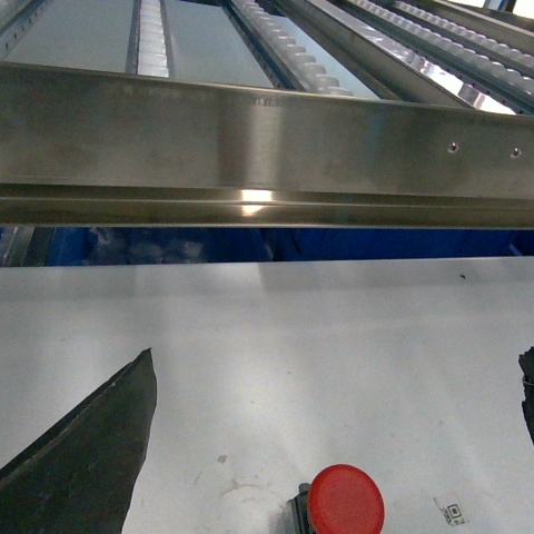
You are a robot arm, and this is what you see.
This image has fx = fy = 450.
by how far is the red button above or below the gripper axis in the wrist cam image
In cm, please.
12.7 centimetres down.
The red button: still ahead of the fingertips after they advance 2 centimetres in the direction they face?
Yes.
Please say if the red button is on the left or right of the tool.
Right.
